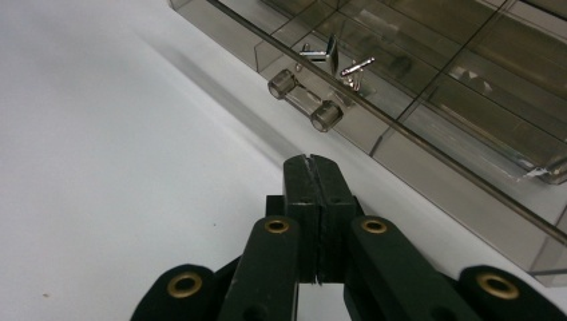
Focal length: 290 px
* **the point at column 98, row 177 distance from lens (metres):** 0.151
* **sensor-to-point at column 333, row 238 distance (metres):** 0.077
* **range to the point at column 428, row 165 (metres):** 0.106
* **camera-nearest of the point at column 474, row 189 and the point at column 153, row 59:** point at column 474, row 189
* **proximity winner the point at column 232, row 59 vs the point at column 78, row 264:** point at column 78, row 264
